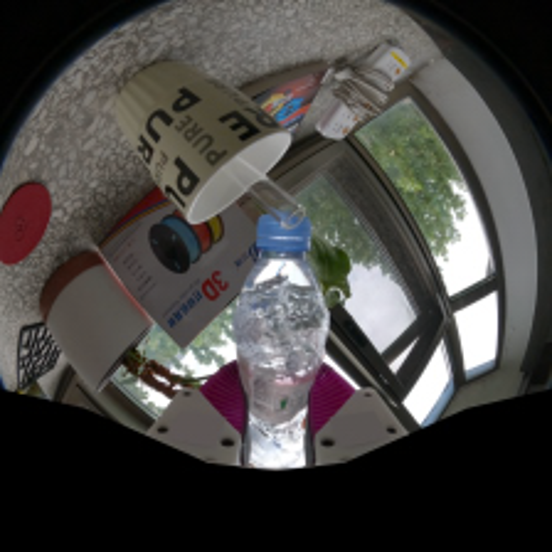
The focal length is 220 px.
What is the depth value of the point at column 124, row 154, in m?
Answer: 0.152 m.
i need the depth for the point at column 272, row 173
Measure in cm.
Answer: 59.5 cm.
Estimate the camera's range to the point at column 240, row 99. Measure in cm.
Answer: 9.1 cm.
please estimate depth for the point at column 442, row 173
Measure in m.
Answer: 0.683 m.
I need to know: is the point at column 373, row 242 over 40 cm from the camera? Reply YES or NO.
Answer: YES.
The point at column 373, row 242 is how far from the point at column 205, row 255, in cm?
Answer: 70.4 cm.
